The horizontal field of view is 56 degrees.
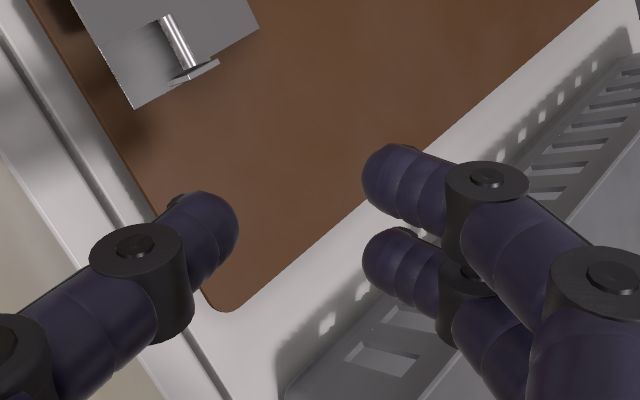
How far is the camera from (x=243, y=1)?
20.3 cm

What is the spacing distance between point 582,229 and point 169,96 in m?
0.297

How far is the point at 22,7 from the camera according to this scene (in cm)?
18.3

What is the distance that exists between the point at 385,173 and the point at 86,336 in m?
0.044

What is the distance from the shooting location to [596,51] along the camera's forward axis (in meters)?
0.401

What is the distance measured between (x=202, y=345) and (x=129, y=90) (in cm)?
9.8

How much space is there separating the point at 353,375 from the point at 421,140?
0.339 ft

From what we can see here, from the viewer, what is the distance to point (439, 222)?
80 millimetres

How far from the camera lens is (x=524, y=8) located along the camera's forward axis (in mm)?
311

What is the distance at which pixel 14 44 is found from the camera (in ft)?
0.596

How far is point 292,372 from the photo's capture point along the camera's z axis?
24.8 centimetres

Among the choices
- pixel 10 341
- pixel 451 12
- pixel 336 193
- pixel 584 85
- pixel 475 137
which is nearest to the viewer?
pixel 10 341

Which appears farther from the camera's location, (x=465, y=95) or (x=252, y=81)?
(x=465, y=95)

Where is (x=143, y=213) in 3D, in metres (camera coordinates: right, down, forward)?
(-0.061, 0.005, 0.207)

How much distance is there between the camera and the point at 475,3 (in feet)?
0.935

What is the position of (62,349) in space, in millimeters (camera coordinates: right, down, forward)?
(-29, 17, 67)

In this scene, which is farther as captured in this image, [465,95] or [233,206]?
[465,95]

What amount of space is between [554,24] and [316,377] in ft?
0.753

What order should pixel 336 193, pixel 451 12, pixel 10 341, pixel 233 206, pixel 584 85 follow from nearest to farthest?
pixel 10 341
pixel 233 206
pixel 336 193
pixel 451 12
pixel 584 85

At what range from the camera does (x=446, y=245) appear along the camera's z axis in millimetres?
81

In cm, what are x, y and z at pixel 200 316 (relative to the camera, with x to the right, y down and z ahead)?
(-4.4, 4.3, 22.2)

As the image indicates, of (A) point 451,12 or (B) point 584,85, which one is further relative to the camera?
(B) point 584,85

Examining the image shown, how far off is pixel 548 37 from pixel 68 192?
0.258 m
